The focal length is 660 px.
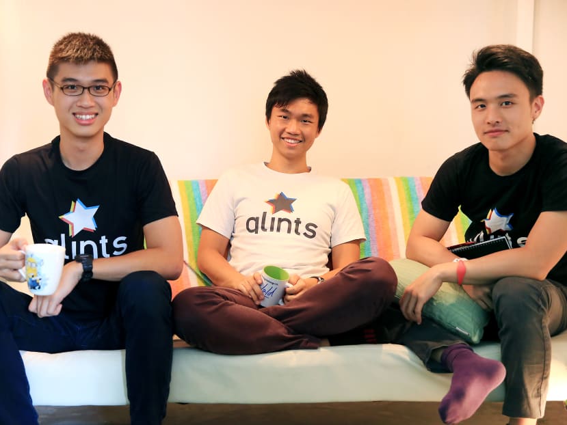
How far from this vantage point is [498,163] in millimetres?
2000

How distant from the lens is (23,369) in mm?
1632

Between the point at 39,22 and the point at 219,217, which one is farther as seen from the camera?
the point at 39,22

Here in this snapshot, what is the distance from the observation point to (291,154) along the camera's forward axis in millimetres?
2365

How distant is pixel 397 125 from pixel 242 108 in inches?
28.1

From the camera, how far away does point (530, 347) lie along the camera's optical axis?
65.9 inches

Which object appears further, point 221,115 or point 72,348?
point 221,115

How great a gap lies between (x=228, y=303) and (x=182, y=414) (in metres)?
0.71

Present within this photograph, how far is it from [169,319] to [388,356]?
1.94 ft

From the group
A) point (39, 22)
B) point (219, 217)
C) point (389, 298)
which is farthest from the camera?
point (39, 22)

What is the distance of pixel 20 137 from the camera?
2841 mm

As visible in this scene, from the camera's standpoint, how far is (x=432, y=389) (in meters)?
1.77

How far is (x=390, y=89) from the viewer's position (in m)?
3.01

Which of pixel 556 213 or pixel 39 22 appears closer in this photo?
pixel 556 213

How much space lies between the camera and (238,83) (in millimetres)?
2932

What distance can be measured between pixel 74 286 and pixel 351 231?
97 cm

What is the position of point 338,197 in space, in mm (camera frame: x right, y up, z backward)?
(197, 55, -2346)

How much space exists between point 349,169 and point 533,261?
1311 millimetres

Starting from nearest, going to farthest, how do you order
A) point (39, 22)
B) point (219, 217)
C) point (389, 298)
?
point (389, 298) < point (219, 217) < point (39, 22)

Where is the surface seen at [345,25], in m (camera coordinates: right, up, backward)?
(0.28, 0.85, -2.98)

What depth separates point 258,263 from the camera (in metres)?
2.17

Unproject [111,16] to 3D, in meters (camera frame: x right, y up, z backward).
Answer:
(-0.74, 0.85, -2.85)

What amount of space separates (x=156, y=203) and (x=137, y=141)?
107 centimetres
